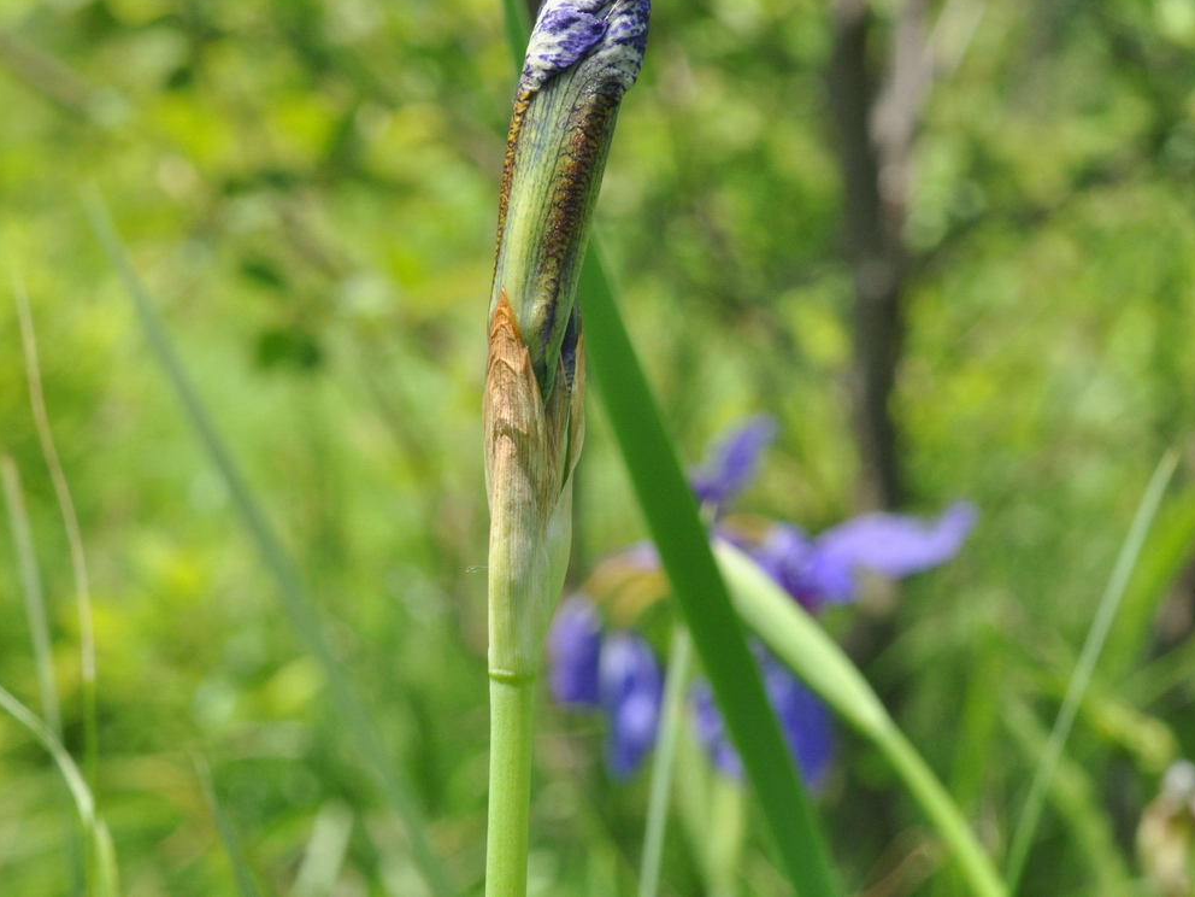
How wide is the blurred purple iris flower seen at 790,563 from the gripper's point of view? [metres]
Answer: Around 0.080 metres across.
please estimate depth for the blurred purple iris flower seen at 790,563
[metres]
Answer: It's roughly 0.325 metres from the lens.
